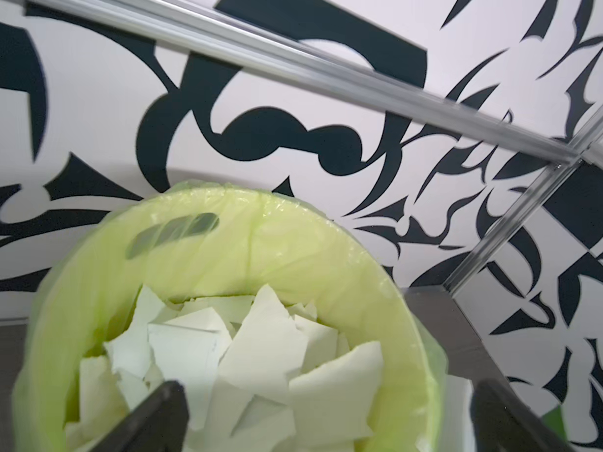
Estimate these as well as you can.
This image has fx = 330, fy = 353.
**What's the distance from my viewpoint to pixel (x=38, y=437), in millimeters? Roughly is fine. Spell it out.**
One hundred fifty-five millimetres

**What's the distance from my viewpoint to pixel (x=91, y=46), in millimeters? Roughly is fine. Spell it out.**
Two hundred ninety-three millimetres

**What's the distance from my viewpoint to pixel (x=216, y=312), in millimeters? Roughly is fine. Spell it out.**
Three hundred seventy millimetres

**What's the distance from my viewpoint to pixel (x=149, y=406), in millimeters? Roughly is fine. Spell it out.**
Eighty-nine millimetres

**What's the distance from my viewpoint to pixel (x=403, y=48), in millimeters? Roughly is fine. Spell it out.**
Three hundred ninety-eight millimetres

**What's the distance from my viewpoint to pixel (x=116, y=16), in millimeters? Roughly is fine. Spell it out.**
Two hundred sixty-one millimetres

**I need to know if pixel (x=489, y=312) is closer than 400 millimetres to the camera. Answer yes or no.**
No

**How far apart, point to point, are pixel (x=149, y=406) and pixel (x=116, y=16), in millimeters? Roughly is fine. Spell it out.**
Two hundred eighty-one millimetres

